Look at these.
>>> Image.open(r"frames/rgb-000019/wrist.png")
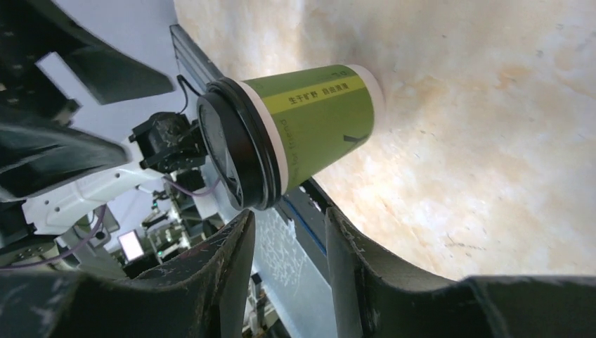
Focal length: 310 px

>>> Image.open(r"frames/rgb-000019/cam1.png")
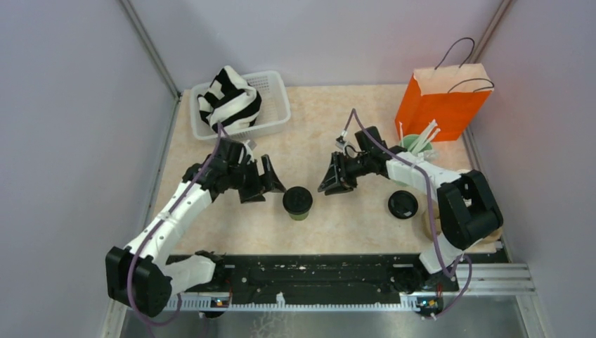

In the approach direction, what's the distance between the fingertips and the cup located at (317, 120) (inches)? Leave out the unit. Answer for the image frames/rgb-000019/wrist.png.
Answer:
2.5
